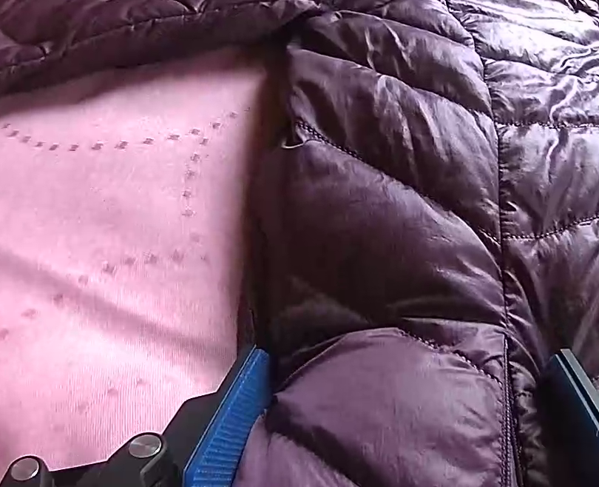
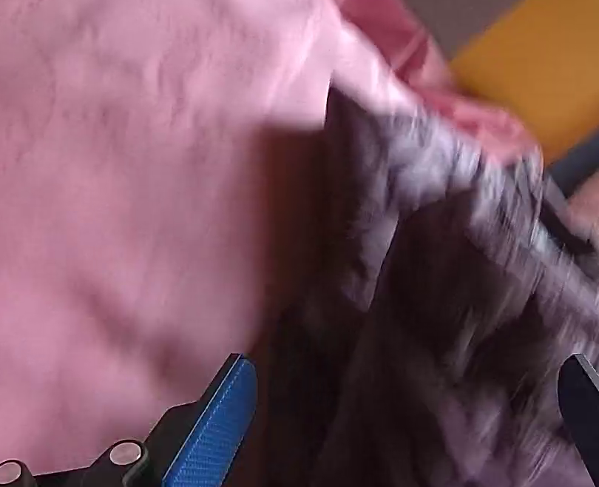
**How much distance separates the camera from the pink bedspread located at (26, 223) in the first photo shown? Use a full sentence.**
In camera coordinates, the pink bedspread located at (26, 223) in the first photo shown has a depth of 135mm.

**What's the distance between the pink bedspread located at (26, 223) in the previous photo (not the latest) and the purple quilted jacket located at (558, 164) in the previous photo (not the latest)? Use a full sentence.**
The direct distance between the pink bedspread located at (26, 223) in the previous photo (not the latest) and the purple quilted jacket located at (558, 164) in the previous photo (not the latest) works out to 191mm.

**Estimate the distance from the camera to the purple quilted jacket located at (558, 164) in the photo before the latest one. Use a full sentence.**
The camera's distance to the purple quilted jacket located at (558, 164) in the photo before the latest one comes out to 147mm.

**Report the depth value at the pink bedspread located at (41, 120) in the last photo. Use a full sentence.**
From where the picture was taken, the pink bedspread located at (41, 120) in the last photo is about 171mm away.

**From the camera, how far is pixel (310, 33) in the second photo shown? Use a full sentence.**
The range from the camera to pixel (310, 33) in the second photo shown is 321mm.

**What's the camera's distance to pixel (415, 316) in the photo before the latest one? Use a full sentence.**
The camera's distance to pixel (415, 316) in the photo before the latest one comes out to 117mm.

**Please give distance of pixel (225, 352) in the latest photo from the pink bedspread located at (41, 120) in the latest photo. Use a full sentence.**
The estimated distance from the pink bedspread located at (41, 120) in the latest photo to pixel (225, 352) in the latest photo is 128mm.

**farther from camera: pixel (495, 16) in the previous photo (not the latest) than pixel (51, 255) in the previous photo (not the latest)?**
Yep

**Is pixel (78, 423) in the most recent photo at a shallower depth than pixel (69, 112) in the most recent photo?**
Yep

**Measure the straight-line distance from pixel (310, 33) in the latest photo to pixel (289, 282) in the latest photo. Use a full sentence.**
The estimated distance from pixel (289, 282) in the latest photo to pixel (310, 33) in the latest photo is 205mm.

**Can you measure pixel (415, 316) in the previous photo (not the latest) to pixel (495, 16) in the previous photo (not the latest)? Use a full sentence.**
Taking depth into account, pixel (415, 316) in the previous photo (not the latest) and pixel (495, 16) in the previous photo (not the latest) are 202mm apart.

